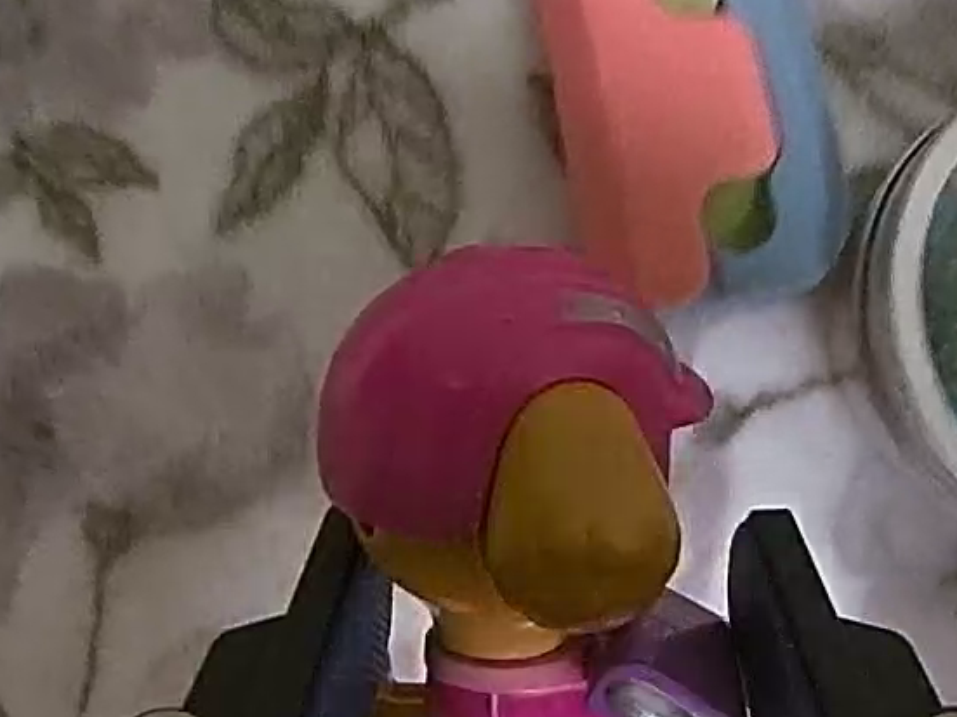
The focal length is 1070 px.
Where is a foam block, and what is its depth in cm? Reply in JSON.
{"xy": [678, 101], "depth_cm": 15.6}
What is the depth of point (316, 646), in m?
0.09
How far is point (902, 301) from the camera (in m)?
0.14
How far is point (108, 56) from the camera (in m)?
0.18
